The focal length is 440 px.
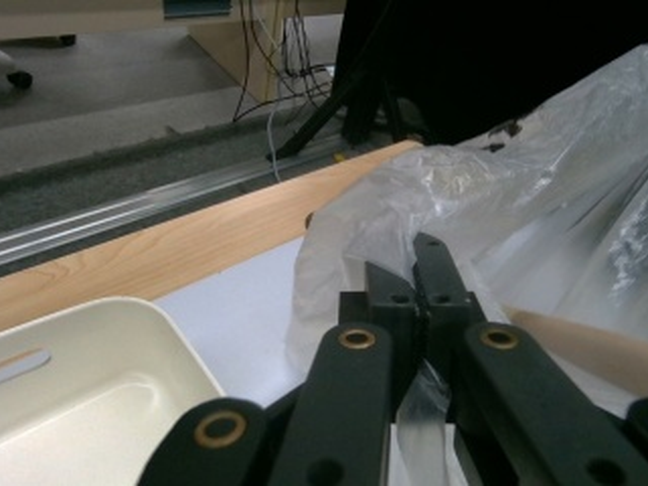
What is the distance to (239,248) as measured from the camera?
469 millimetres

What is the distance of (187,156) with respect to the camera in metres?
1.443

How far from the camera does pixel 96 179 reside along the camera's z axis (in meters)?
1.305

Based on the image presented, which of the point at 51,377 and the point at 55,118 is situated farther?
the point at 55,118

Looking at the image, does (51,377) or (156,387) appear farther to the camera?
(156,387)

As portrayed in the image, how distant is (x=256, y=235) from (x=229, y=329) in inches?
5.14

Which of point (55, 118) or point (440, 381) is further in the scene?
point (55, 118)

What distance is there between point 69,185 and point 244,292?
109.3 cm

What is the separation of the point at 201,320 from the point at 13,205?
1083mm

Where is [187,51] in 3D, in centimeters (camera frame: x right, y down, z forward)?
(-56.7, -79.9, 187.3)

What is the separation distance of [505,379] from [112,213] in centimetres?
132.1

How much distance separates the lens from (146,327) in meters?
0.292

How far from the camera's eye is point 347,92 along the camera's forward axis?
146.2cm

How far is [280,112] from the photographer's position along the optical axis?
1.706m

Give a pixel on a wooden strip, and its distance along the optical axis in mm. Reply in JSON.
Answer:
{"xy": [179, 252], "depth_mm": 452}

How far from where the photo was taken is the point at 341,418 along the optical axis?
0.187ft

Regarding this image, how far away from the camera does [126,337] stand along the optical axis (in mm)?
300

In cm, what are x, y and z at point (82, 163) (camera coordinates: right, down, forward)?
(-70.6, -23.5, 133.6)
